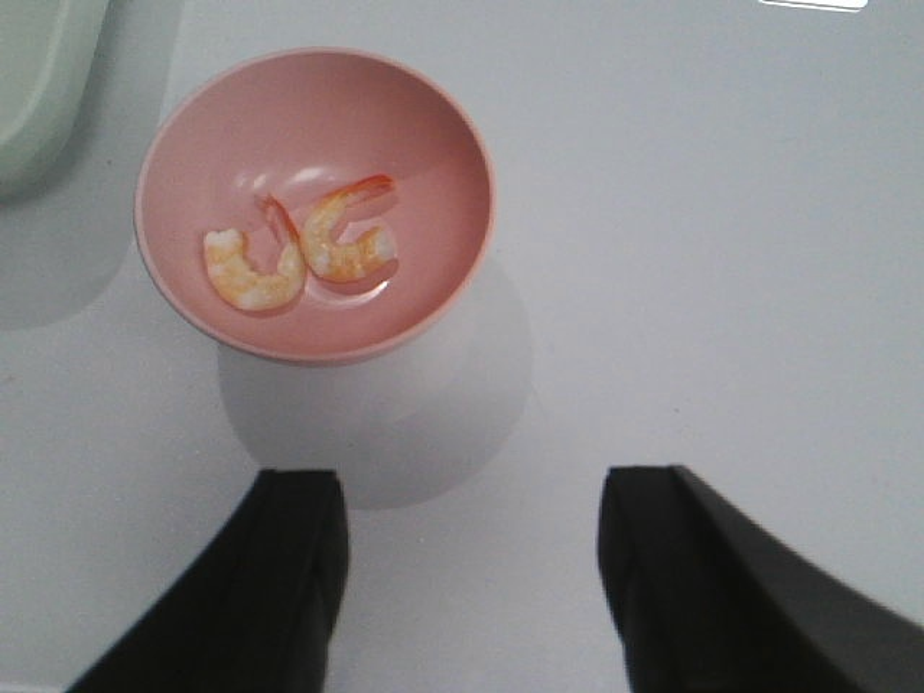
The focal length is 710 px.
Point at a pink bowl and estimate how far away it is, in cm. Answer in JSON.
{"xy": [293, 126], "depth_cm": 30.8}
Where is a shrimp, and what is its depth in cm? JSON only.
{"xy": [249, 289], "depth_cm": 29.6}
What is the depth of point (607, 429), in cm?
30.8
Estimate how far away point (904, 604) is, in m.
0.291
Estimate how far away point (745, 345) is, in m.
0.324
